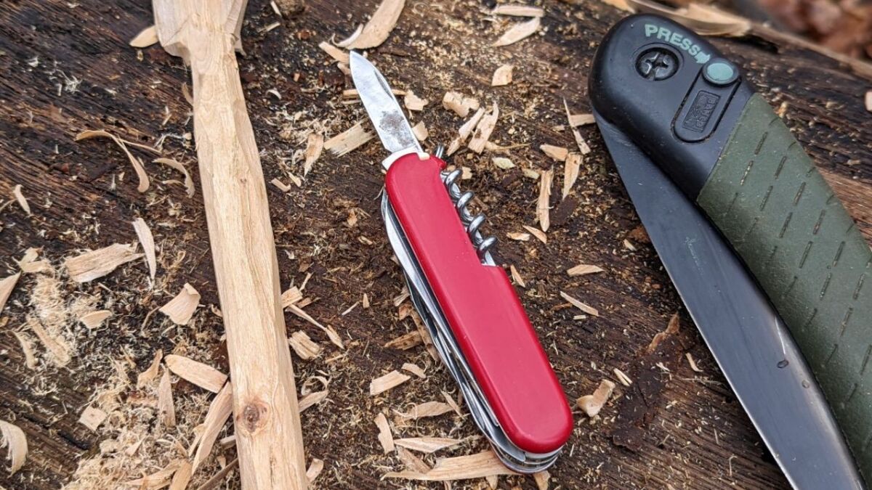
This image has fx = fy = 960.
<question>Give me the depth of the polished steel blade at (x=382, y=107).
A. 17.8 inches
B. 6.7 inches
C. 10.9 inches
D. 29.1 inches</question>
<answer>C.</answer>
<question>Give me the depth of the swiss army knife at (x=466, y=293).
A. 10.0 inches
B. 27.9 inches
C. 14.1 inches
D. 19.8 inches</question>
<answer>A.</answer>
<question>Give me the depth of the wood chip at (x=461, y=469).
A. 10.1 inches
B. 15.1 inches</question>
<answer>A.</answer>
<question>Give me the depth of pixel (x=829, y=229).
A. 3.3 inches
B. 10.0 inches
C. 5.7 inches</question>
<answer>B.</answer>
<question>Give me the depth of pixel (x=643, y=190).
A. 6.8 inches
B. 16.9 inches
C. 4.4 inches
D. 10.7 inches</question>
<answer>D.</answer>
